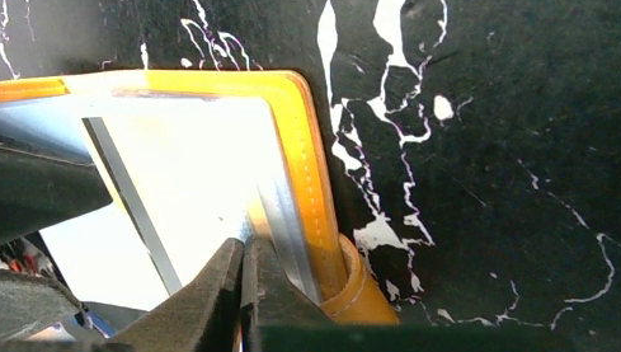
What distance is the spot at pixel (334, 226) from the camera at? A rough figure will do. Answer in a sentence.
The z-distance from the camera to the spot at pixel (334, 226) is 5 inches.
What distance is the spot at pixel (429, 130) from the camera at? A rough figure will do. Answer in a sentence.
The z-distance from the camera to the spot at pixel (429, 130) is 4 inches.
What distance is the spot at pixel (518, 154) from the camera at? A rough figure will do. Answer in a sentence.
The z-distance from the camera to the spot at pixel (518, 154) is 4 inches.
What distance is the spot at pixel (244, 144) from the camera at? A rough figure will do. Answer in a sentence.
The z-distance from the camera to the spot at pixel (244, 144) is 5 inches.
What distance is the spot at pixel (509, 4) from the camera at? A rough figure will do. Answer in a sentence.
The z-distance from the camera to the spot at pixel (509, 4) is 3 inches.
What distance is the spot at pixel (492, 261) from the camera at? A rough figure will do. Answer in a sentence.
The z-distance from the camera to the spot at pixel (492, 261) is 4 inches.
